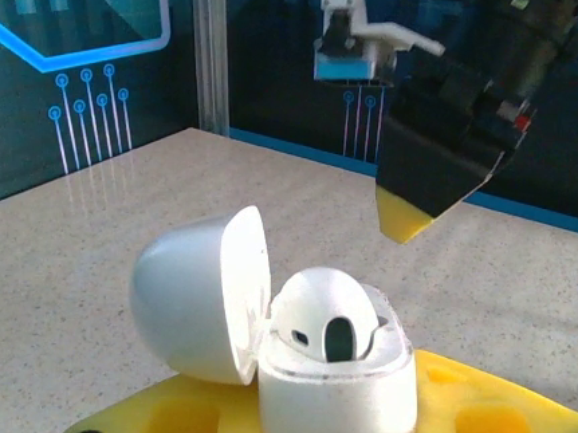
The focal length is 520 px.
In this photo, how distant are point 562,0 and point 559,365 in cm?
30.6

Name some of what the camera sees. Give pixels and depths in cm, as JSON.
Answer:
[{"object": "charging case", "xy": [335, 417], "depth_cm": 5.8}]

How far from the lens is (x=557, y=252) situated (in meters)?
0.568

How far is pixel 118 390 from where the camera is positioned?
40.2 centimetres

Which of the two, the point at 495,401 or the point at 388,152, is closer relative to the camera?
the point at 495,401

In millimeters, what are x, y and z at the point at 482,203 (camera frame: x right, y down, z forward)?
(264, -18, 696)

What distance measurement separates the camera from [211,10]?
2.703ft

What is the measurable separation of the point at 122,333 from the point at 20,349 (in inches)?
3.05

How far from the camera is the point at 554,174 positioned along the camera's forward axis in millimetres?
652

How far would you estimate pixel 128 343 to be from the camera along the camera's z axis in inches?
17.56

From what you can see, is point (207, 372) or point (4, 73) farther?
point (4, 73)

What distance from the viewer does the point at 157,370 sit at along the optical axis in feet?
1.373

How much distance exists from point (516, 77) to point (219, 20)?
67.9cm

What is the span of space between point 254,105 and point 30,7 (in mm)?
362

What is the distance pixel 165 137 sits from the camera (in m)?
0.857

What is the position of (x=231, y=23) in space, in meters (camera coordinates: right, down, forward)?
(-0.093, -0.314, 0.841)

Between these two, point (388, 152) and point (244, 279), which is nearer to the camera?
point (244, 279)

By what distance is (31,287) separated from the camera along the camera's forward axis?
1.677ft
